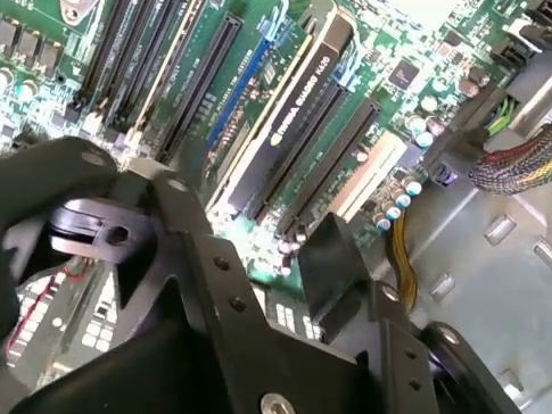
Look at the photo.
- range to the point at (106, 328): 19.6 centimeters
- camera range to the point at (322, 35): 15.5 centimeters
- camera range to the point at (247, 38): 21.6 centimeters
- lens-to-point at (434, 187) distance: 25.9 centimeters
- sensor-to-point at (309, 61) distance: 15.6 centimeters
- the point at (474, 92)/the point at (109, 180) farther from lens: the point at (474, 92)
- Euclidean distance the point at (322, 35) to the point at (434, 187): 13.6 centimeters
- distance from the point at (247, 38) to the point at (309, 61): 7.2 centimeters
